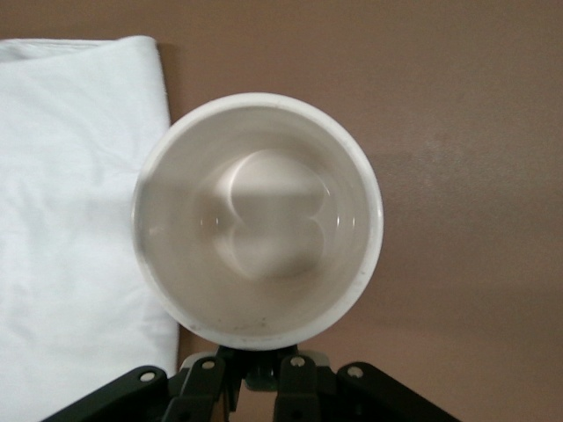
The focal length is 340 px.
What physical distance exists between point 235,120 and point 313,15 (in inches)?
5.93

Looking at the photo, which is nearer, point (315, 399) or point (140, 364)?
point (315, 399)

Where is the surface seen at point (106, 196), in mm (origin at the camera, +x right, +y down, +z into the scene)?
(-137, -12, 262)

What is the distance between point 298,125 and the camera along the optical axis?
13.6 cm

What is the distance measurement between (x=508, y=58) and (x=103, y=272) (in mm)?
328

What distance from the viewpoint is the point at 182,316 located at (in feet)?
0.424

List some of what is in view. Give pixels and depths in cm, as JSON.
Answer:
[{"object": "mug", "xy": [254, 220], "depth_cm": 19.8}, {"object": "cloth", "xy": [71, 201], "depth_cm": 26.5}]

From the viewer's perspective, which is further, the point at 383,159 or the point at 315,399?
the point at 383,159

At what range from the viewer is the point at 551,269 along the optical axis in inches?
8.95

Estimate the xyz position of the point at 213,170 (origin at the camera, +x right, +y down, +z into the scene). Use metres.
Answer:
(-0.036, -0.021, 0.172)

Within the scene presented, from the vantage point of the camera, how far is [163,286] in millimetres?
130

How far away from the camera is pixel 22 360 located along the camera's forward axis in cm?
27.6

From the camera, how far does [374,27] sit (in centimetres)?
23.3

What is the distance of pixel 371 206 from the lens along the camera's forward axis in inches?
4.77

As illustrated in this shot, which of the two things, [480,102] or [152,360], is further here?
[152,360]

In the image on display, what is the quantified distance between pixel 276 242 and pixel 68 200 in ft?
0.590

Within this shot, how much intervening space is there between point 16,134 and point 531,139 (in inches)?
14.93

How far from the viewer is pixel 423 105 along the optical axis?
23.2 cm
